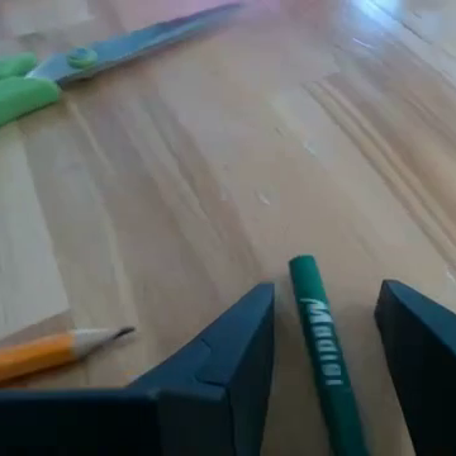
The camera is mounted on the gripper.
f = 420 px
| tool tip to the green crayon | 1.0 in. |
